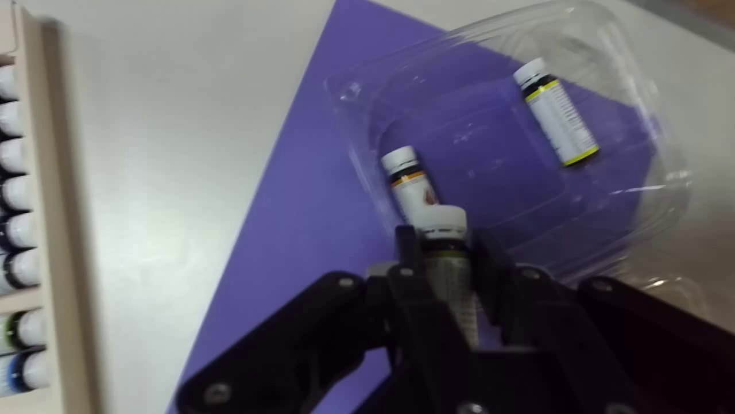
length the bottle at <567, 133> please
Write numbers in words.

Seven centimetres.

